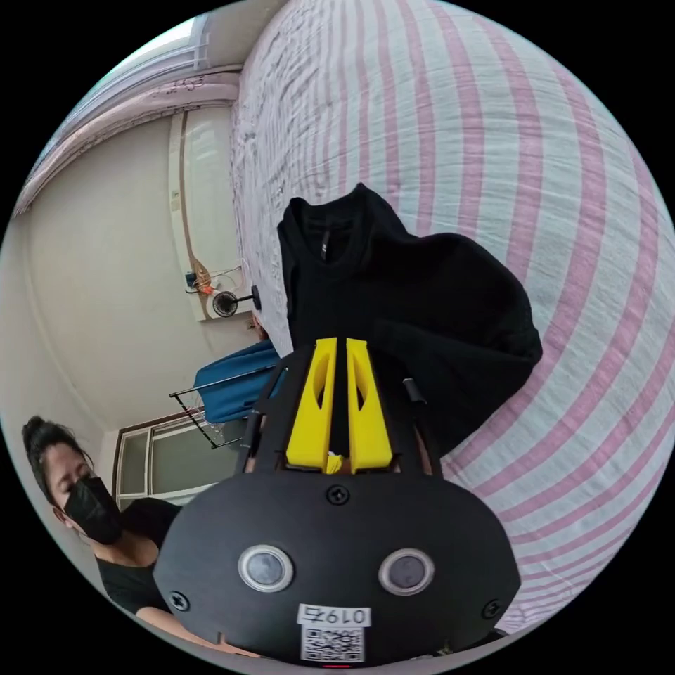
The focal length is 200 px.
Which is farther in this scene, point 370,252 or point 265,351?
point 265,351

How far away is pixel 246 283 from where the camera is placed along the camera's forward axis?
1.566 m

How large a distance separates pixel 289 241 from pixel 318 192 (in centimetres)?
18.9

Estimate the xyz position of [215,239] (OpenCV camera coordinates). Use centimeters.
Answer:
(-104.5, -85.4, 131.9)

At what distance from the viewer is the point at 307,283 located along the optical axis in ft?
1.198

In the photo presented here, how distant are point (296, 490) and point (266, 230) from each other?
0.784 metres

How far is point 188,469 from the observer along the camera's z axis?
1504mm

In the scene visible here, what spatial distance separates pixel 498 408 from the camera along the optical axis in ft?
0.353

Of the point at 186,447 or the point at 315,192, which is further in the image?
the point at 186,447

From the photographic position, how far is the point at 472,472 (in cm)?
13.3

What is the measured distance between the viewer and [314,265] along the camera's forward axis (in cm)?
31.1

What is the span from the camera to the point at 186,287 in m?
1.416

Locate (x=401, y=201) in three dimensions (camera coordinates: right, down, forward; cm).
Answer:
(5.2, -11.9, 13.8)

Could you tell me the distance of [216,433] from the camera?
176.3 cm

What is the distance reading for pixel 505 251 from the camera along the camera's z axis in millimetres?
83

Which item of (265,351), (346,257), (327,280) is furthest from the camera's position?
(265,351)

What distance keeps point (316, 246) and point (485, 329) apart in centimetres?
26.4

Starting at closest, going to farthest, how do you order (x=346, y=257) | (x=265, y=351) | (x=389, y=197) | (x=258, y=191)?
(x=389, y=197)
(x=346, y=257)
(x=258, y=191)
(x=265, y=351)

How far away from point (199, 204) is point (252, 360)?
53.84 inches

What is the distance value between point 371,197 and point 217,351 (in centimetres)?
228.1

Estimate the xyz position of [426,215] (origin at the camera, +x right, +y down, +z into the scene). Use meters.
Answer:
(0.066, -0.096, 0.124)

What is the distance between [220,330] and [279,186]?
5.985 ft
